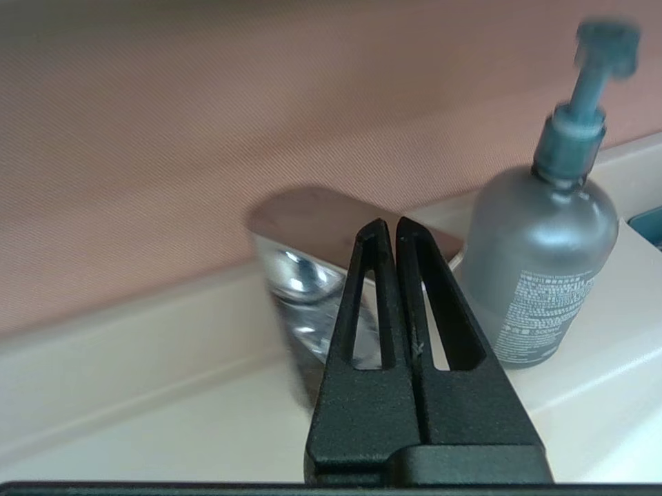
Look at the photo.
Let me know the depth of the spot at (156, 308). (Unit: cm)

30.5 centimeters

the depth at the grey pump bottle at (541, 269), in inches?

8.1 inches

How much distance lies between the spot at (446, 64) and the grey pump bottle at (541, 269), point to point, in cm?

14.0 centimeters

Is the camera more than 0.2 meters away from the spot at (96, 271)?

yes

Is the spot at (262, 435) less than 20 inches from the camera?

yes

